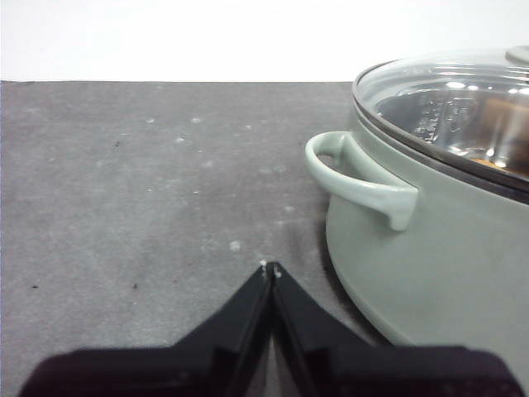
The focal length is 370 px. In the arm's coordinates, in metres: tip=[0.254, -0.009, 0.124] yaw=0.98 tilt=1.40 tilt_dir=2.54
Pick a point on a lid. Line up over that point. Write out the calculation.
Lid: at (456, 107)
Spot straight below the gripper: below the image
Error right in the image ~ 0.162 m
Error up in the image ~ 0.220 m
Image right, in the arm's axes = (cos(yaw), sin(yaw)) = (cos(0.98), sin(0.98)) = (0.557, 0.830)
Image up, in the arm's axes = (-sin(yaw), cos(yaw)) = (-0.830, 0.557)
Move = error right * image right + error up * image up = 0.162 * (0.557, 0.830) + 0.220 * (-0.830, 0.557) = (-0.092, 0.257) m
Target = tip + move = (0.254, -0.009) + (-0.092, 0.257) = (0.162, 0.248) m
Length of the move = sqrt((-0.092)**2 + 0.257**2) = 0.273 m
Lined up before the move (within 0.02 m)? 0.273 >= 0.02, so no
